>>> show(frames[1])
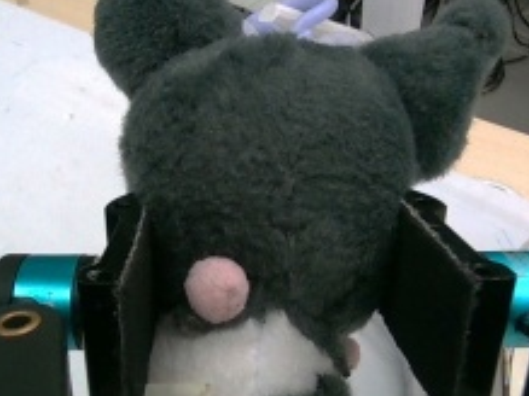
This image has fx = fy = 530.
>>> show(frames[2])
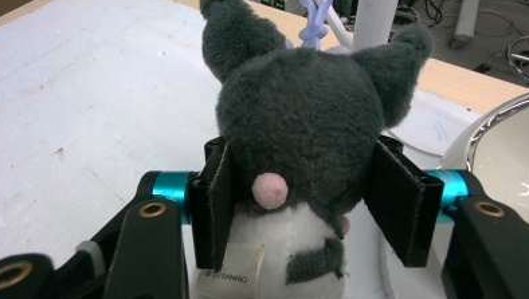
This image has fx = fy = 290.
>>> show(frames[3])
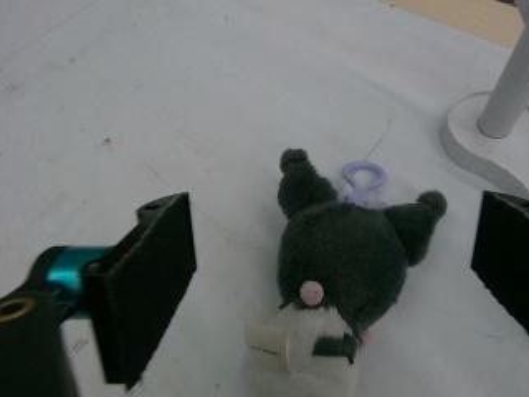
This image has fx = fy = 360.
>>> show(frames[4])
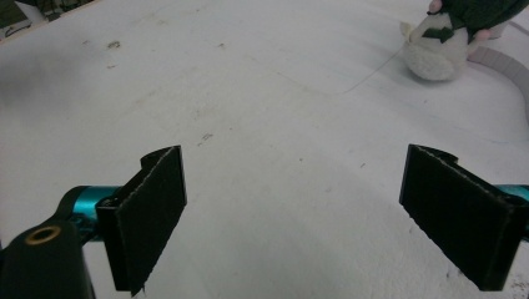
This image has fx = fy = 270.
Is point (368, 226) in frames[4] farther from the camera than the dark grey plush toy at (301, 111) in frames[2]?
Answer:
yes
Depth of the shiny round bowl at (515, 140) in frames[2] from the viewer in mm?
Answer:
155
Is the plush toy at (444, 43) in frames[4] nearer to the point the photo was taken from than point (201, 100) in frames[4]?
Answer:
yes
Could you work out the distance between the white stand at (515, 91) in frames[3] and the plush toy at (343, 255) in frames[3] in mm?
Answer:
134
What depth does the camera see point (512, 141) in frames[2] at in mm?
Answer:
156
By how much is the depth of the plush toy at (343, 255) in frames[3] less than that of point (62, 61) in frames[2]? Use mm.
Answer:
215
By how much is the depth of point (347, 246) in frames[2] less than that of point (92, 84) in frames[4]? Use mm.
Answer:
102
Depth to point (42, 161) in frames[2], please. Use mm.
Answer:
273
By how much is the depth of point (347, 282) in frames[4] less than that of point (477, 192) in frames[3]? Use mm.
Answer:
65
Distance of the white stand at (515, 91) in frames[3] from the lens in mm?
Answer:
182
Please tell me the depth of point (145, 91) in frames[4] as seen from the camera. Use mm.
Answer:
282
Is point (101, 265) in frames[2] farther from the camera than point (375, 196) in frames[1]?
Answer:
no
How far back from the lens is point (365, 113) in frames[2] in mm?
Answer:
85
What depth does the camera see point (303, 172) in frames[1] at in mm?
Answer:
82
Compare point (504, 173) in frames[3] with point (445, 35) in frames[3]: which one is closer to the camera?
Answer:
point (504, 173) in frames[3]
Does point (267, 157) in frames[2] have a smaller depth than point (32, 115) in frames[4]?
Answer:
yes
